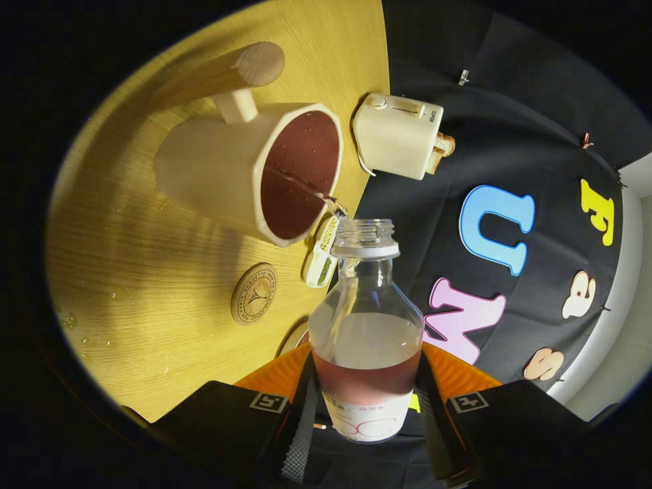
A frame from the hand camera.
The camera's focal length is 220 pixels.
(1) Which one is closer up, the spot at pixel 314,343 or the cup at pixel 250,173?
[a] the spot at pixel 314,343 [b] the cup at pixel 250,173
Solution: b
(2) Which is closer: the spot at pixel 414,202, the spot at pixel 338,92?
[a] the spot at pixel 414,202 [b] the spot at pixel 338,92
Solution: b
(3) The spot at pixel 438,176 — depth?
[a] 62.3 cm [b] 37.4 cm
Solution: a
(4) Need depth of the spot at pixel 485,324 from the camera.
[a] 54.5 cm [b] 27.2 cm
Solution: a
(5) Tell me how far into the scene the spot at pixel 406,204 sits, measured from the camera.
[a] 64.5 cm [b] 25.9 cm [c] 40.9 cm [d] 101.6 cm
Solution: a
